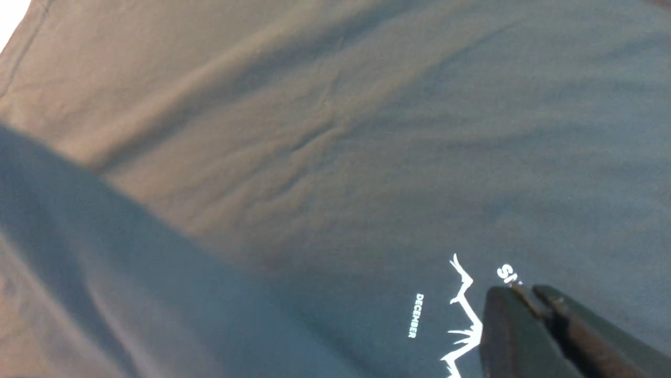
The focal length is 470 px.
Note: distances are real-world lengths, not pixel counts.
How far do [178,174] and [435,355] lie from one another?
0.234 m

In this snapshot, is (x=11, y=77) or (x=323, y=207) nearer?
(x=323, y=207)

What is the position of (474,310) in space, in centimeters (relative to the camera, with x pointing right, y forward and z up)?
(8.2, 30.1, -7.1)

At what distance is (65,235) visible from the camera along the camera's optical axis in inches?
14.65

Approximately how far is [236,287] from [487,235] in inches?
6.92

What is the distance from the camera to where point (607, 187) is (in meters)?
0.314

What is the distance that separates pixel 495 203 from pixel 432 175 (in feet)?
0.155

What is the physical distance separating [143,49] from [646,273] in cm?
42.7

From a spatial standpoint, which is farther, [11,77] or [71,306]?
[11,77]

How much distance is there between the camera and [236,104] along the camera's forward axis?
1.274ft

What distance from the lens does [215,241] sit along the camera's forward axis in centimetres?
34.9

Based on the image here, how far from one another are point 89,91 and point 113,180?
9.6 centimetres

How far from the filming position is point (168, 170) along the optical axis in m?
0.377

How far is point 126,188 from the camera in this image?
1.243ft

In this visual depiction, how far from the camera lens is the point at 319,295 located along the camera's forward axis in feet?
1.054

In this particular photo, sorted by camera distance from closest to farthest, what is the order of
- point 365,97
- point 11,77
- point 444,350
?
point 444,350
point 365,97
point 11,77

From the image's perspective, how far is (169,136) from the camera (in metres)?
0.389

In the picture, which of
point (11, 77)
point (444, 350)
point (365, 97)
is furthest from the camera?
point (11, 77)

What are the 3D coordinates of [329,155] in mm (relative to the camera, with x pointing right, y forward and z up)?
(-12, 357, 32)

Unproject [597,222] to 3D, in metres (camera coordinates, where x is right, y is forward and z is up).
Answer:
(0.162, 0.307, -0.016)

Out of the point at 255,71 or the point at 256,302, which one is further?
the point at 255,71

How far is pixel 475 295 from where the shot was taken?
30.4 centimetres

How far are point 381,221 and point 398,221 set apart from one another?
0.040 ft
